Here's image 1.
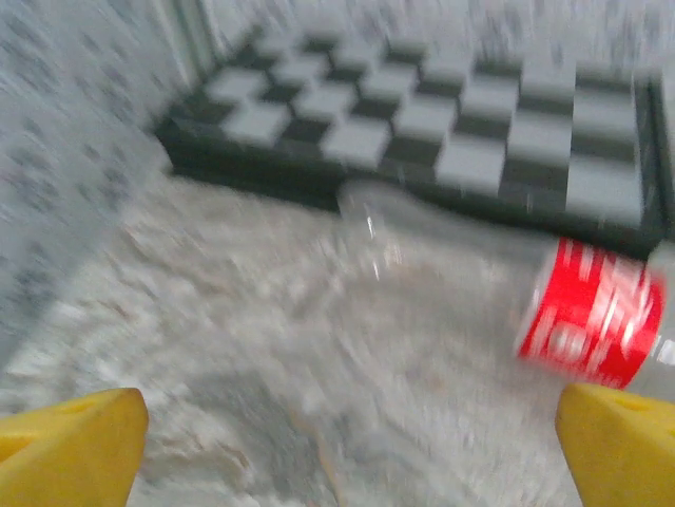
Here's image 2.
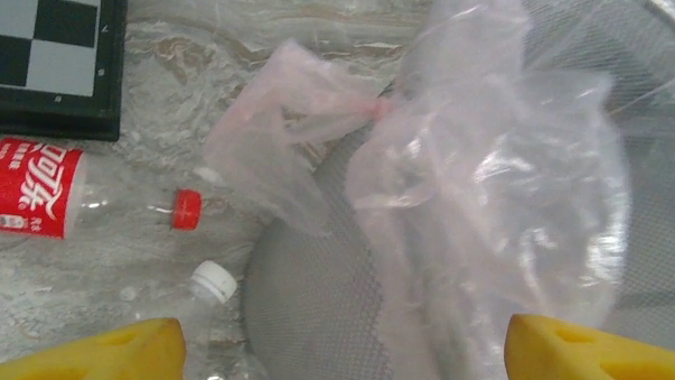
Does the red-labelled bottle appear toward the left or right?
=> left
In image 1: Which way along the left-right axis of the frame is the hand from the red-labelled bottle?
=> left
